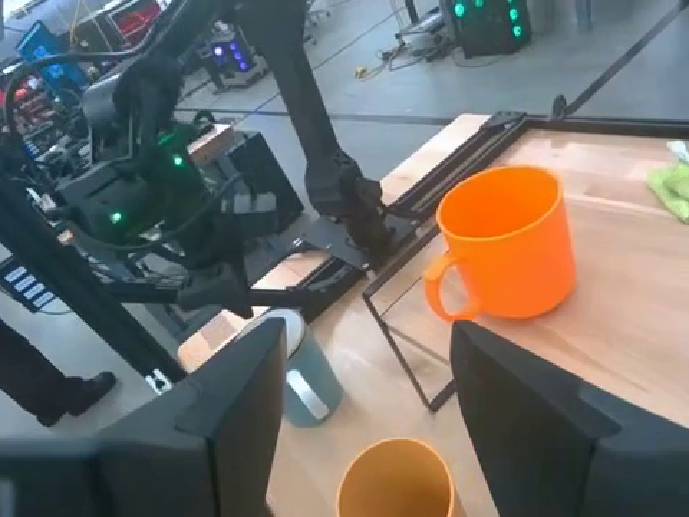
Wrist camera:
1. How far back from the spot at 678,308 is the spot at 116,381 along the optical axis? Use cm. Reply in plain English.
190.3 cm, approximately.
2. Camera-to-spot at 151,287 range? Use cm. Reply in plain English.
It's roughly 54.8 cm from the lens.
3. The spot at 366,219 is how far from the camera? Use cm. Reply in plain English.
I'd estimate 72.2 cm.
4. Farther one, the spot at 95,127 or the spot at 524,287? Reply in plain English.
That would be the spot at 95,127.
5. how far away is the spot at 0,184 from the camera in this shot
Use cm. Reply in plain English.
Approximately 41.8 cm.
